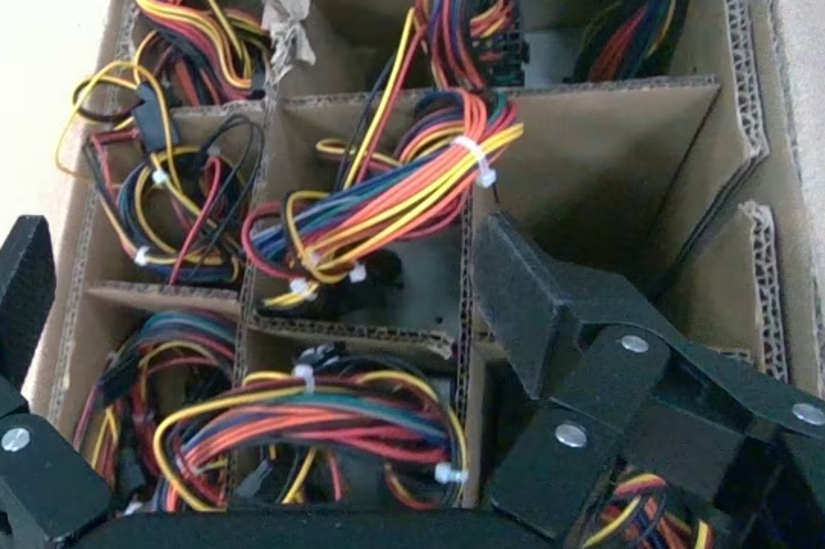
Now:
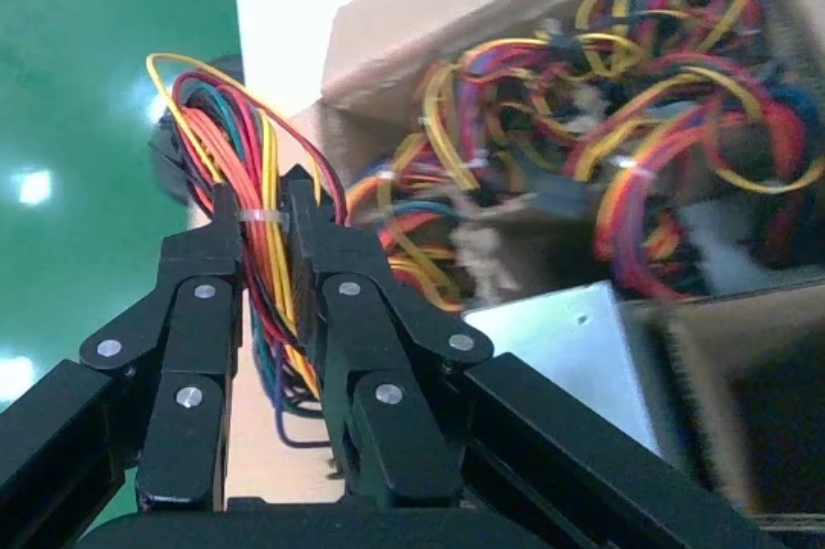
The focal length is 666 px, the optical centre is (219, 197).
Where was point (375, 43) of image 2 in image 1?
out of view
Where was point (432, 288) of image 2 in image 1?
[227, 59]
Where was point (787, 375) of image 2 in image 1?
[573, 230]
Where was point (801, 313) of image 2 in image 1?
[610, 136]
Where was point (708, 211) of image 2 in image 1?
[552, 39]
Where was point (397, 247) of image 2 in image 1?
[198, 2]
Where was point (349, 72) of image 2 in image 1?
out of view
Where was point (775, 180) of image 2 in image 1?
out of view
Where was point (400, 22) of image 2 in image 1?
out of view
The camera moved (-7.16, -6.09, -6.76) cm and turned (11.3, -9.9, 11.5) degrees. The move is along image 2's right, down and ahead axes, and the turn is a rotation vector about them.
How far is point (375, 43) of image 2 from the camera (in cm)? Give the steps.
In image 1: out of view, so can't triangulate
Estimated depth: about 42.8 cm
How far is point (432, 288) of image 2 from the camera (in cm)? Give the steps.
In image 1: (227, 59)
Lens distortion: small
With the camera's turn undone = (227, 59) rotated by (-11.3, 9.9, -11.5) degrees = (327, 180)
Shift in y = 180 - 288 = -108 px
Pixels from centre = 180 - 197 = -17 px
Depth = (focal length * move down - pixels from centre * move ahead) / shift = (666 * (-6.09) - (-17) * (-6.76)) / (-108) = (-4055.94 - 114.92) / (-108) = -4170.86 / (-108) = 38.6 cm
